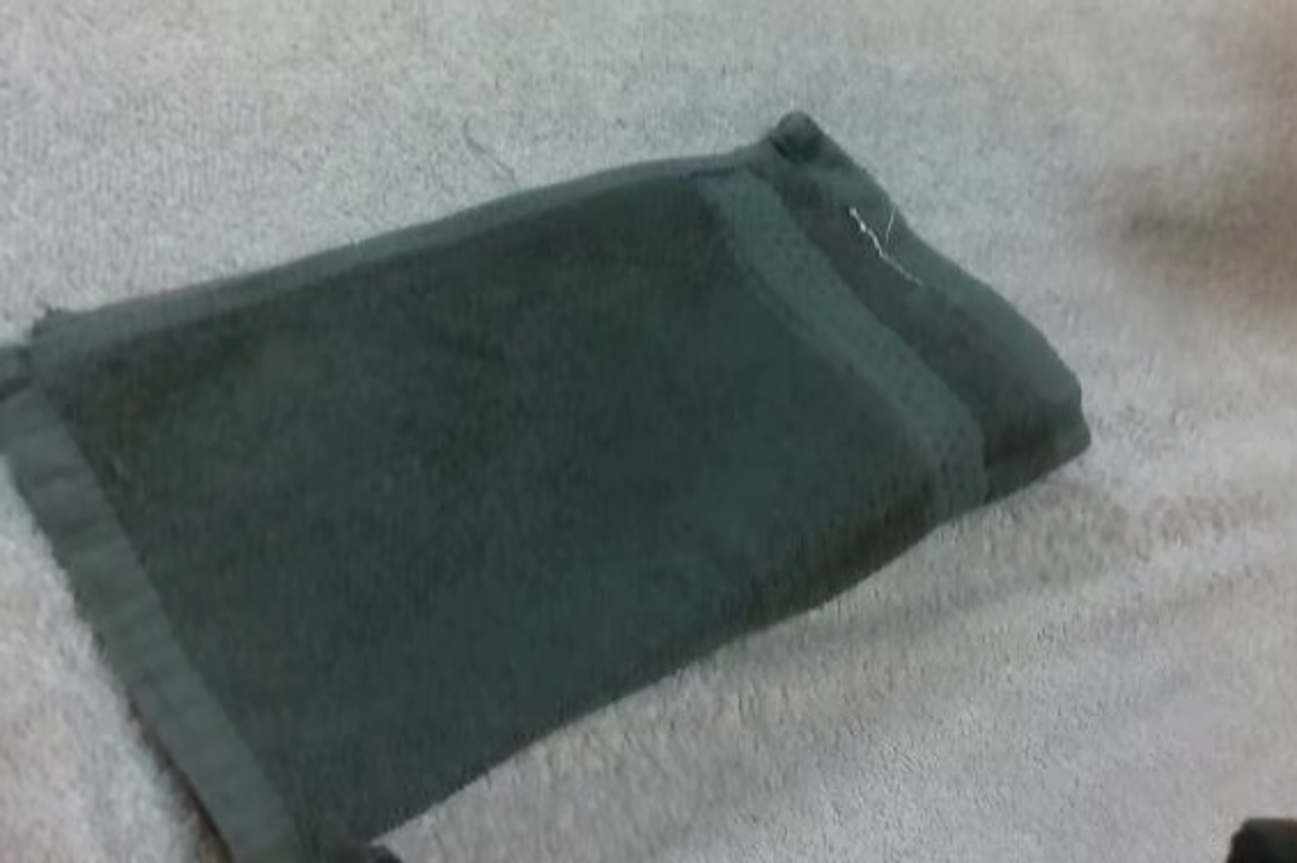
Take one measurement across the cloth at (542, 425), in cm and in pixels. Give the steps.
True span ≈ 14.0 cm
Edge pixels: (437, 225), (671, 669)
Span in the image = √((671 - 437)² + (669 - 225)²) = 502 px
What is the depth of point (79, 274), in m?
0.338
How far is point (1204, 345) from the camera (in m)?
0.513
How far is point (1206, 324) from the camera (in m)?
0.517
